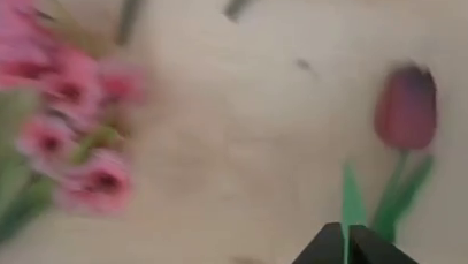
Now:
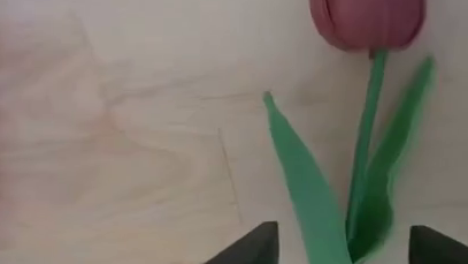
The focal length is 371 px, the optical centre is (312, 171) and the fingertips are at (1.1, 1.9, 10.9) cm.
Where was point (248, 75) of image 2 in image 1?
[321, 144]
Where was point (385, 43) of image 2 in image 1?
[411, 145]
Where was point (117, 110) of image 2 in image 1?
[233, 145]
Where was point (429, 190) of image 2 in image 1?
[419, 237]
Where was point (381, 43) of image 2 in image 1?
[408, 145]
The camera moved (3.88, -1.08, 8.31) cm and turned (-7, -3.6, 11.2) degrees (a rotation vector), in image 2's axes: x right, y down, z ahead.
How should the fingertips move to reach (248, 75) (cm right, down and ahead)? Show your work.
Match in image 1: (321, 144)
Lens distortion: small
Without the rotation = (321, 144) rotated by (7, 3.6, -11.2) degrees = (335, 94)
Disparity in x = 335 − 248 = 87 px
Pixels from centre = 335 − 312 = 23 px
Depth = (focal length × move right − pixels from centre × move ahead) / disparity = (371 × 3.88 − 23 × 8.31) / 87 = (1439.48 − 191.13) / 87 = 1248.35 / 87 = 14.3 cm
Right of the camera = (x − centre x) × depth / focal length = (248 − 312) × 14.3 / 371 = -2.5 cm
Down from the camera = (y − centre y) × depth / focal length = (75 − 171) × 14.3 / 371 = -3.7 cm
Offset = (right, down, depth) − fingertips = (-2.5, -3.7, 14.3) − (1.1, 1.9, 10.9) = (-3.6, -5.6, 3.4) cm
Would closing now pinch that exact spot? no
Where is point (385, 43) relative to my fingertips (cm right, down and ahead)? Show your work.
Match in image 1: (411, 145)
Lens distortion: small
Without the rotation = (411, 145) rotated by (7, 3.6, -11.2) degrees = (427, 76)
Disparity in x = 427 − 385 = 42 px
Pixels from centre = 427 − 312 = 115 px
Depth = (focal length × move right − pixels from centre × move ahead) / disparity = (371 × 3.88 − 115 × 8.31) / 42 = (1439.48 − 955.65) / 42 = 483.83 / 42 = 11.5 cm
Right of the camera = (x − centre x) × depth / focal length = (385 − 312) × 11.5 / 371 = 2.3 cm
Down from the camera = (y − centre y) × depth / focal length = (43 − 171) × 11.5 / 371 = -4.0 cm
Offset = (right, down, depth) − fingertips = (2.3, -4.0, 11.5) − (1.1, 1.9, 10.9) = (1.2, -5.9, 0.6) cm
Would closing now pinch that exact spot? no
